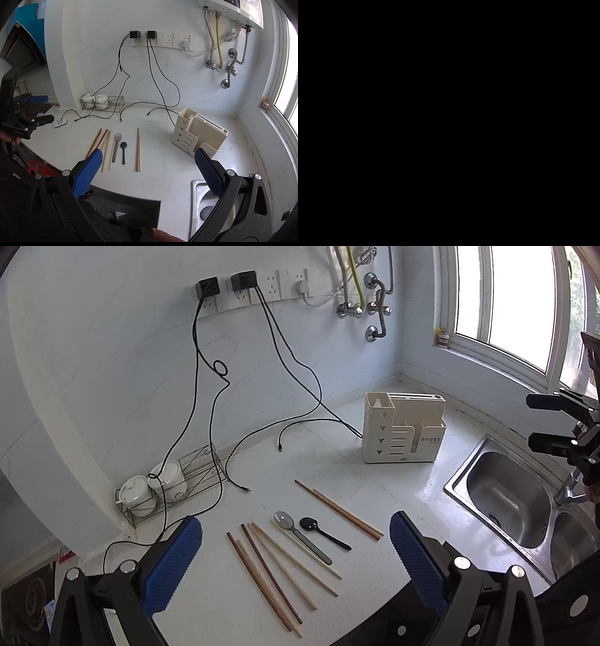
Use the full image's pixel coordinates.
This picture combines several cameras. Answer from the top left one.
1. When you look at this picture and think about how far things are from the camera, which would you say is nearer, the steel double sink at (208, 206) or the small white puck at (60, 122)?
The steel double sink
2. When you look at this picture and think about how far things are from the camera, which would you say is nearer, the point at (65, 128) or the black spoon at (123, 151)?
The black spoon at (123, 151)
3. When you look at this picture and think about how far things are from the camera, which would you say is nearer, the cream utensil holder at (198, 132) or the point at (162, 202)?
The point at (162, 202)
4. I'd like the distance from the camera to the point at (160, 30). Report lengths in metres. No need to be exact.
Approximately 0.47 metres
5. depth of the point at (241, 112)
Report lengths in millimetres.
Approximately 638 millimetres
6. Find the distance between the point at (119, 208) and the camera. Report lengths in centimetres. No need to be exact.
Approximately 84 centimetres
